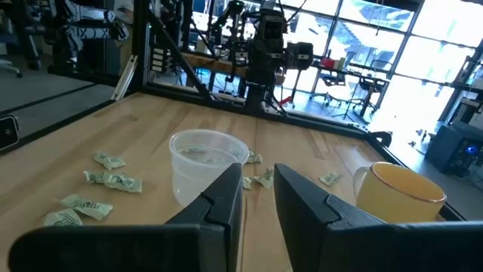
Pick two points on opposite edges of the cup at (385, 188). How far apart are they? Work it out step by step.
Physical size ~ 12.1 cm
Endpoints: (354, 173), (436, 214)
Size in the image = sqrt((436 - 354)**2 + (214 - 173)**2) = 92 px
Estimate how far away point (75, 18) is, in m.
0.732
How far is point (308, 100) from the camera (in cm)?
447.4
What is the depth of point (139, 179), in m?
0.369
